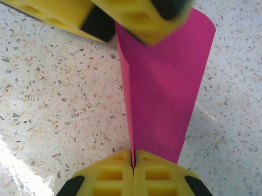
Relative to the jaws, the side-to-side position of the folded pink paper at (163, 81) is 2.3 cm right.
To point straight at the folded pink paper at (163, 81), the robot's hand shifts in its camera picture up.
